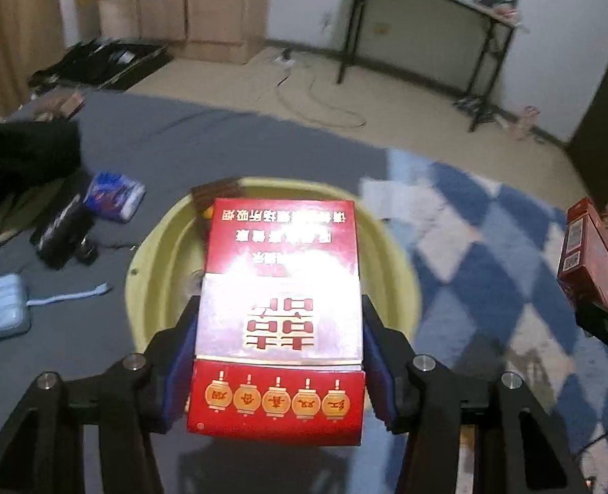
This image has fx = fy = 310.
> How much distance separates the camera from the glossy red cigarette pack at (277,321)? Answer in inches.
Around 4.1 in.
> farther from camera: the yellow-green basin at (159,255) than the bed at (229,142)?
No
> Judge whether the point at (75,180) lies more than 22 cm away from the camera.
Yes
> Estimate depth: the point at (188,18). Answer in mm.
1316 mm, roughly.
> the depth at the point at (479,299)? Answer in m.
Roughly 0.337 m from the viewpoint.
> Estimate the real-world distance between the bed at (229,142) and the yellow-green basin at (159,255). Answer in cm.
It comes to 21.3 cm.
